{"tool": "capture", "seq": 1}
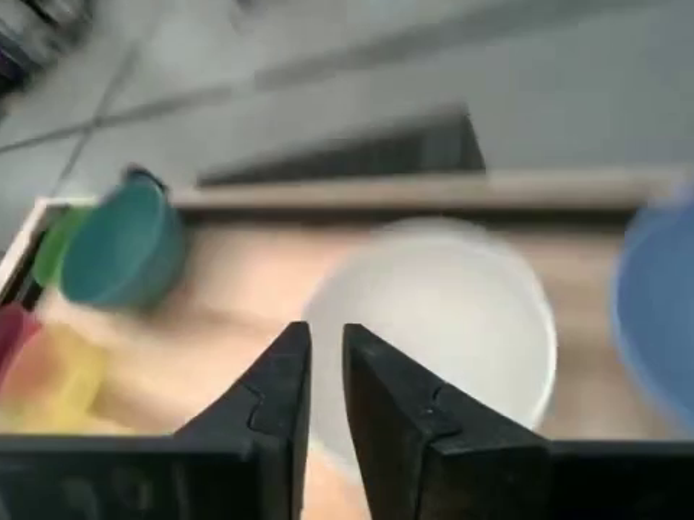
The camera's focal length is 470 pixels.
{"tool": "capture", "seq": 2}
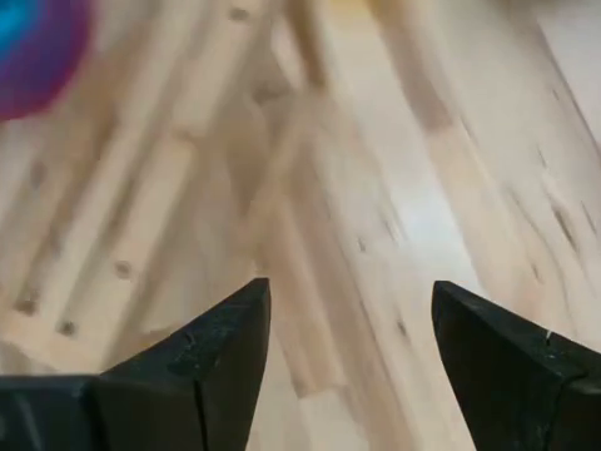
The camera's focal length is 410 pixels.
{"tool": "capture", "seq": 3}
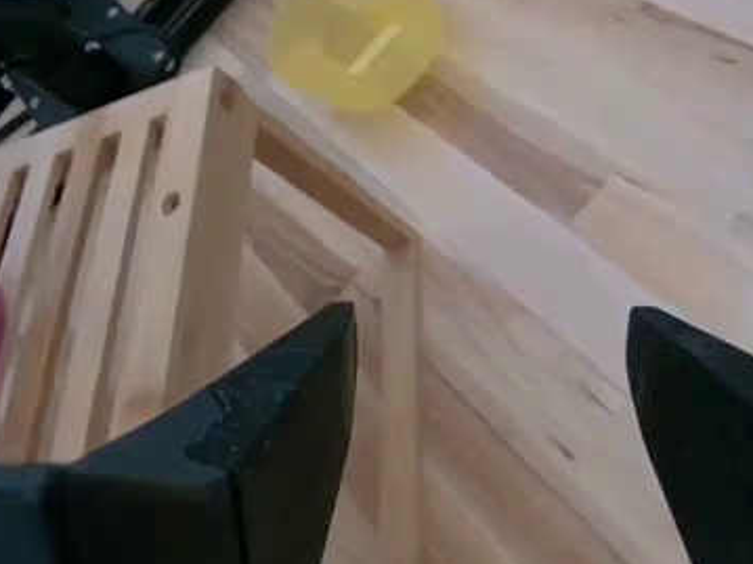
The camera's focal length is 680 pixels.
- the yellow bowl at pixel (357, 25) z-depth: 492mm.
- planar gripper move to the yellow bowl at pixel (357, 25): Left: 65mm; up: 14mm.
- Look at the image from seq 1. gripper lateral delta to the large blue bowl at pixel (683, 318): Right: 207mm.
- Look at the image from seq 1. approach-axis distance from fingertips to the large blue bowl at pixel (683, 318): 131mm.
